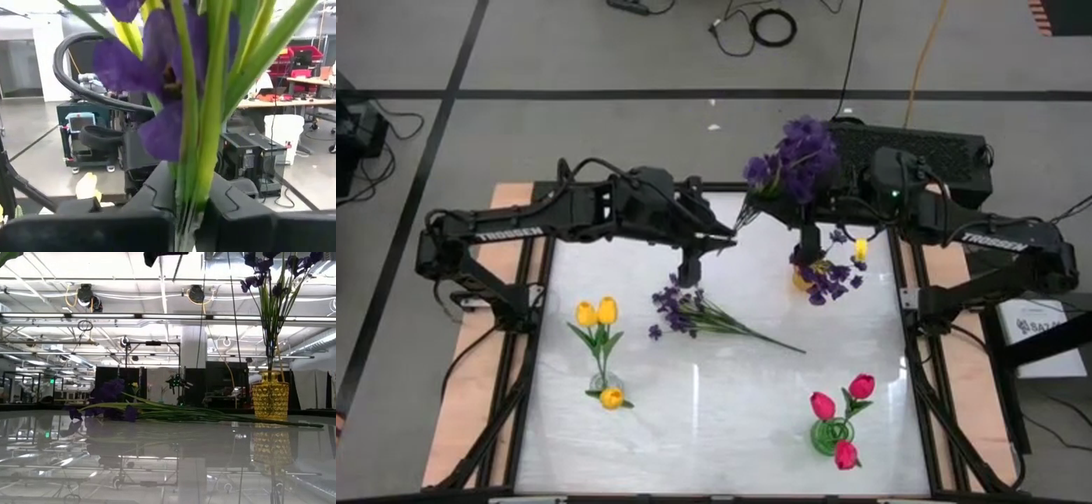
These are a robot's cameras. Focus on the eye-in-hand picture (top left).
Prompt: distance the bundled stalks at 194,192 and pixel 263,183
A: 247 cm B: 453 cm
Response: A

Prompt: Please identify which of pixel 203,218 and pixel 330,198 is nearest the camera.
A: pixel 330,198 B: pixel 203,218
Response: B

Prompt: Which of pixel 311,181 and the bundled stalks at 194,192 is the camera farther from?
A: pixel 311,181 B: the bundled stalks at 194,192
Response: A

Prompt: Next: pixel 223,84 or pixel 299,124, which is closer to the camera?
A: pixel 299,124 B: pixel 223,84
Response: B

Prompt: is the camera less than 100 cm away from pixel 58,165
A: Yes B: No
Response: B

